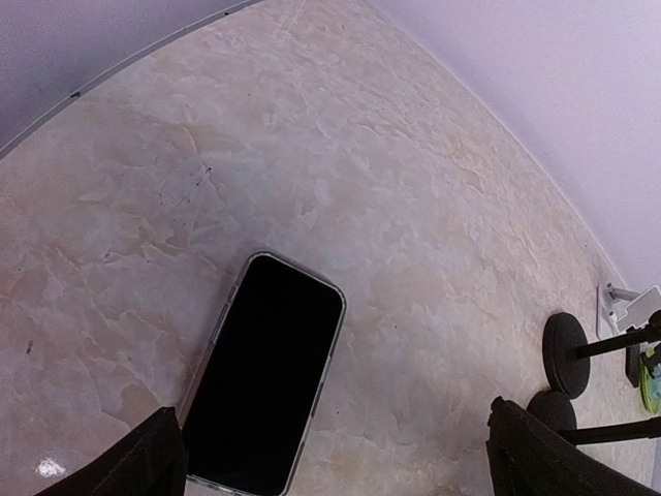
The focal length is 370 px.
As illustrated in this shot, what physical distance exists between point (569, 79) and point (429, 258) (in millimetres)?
405

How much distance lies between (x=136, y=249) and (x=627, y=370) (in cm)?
74.8

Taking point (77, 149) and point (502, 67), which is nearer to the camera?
point (77, 149)

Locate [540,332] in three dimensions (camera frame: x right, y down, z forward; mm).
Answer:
(247, 99, 375)

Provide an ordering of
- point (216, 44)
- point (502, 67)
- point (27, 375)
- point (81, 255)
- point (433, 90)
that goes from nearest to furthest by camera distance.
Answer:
1. point (27, 375)
2. point (81, 255)
3. point (216, 44)
4. point (433, 90)
5. point (502, 67)

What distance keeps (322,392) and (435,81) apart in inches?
17.13

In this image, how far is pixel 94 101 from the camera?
22.2 centimetres

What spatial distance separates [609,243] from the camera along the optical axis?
590 millimetres

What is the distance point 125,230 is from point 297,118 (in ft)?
0.586

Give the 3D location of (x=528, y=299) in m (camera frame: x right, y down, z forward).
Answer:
(0.230, 0.059, 0.382)

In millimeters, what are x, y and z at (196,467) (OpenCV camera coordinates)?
(-75, 122, 168)

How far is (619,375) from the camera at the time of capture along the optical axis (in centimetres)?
46.4

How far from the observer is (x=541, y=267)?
1.390 feet

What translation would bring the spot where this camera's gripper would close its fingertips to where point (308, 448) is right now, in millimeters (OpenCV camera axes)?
(-16, 78, 116)

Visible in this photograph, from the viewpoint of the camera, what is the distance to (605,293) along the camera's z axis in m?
0.497

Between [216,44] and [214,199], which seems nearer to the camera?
[214,199]

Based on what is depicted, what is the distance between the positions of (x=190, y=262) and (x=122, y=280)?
4.6 cm

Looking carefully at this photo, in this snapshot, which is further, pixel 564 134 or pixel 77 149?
pixel 564 134

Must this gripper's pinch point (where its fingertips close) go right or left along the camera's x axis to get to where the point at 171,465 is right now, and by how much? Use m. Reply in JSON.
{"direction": "left", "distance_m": 0.047}

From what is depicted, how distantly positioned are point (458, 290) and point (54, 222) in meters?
0.331

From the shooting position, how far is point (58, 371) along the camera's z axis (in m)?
0.157

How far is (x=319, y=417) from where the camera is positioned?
0.222 meters

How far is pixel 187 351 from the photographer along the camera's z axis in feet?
0.655

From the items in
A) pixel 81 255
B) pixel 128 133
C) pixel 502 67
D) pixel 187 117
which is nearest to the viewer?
pixel 81 255

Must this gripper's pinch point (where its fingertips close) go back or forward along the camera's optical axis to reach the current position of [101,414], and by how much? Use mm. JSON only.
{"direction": "forward", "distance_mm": 67}

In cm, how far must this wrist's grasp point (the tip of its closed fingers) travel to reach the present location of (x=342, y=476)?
15.6

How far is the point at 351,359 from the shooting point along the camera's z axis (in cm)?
25.0
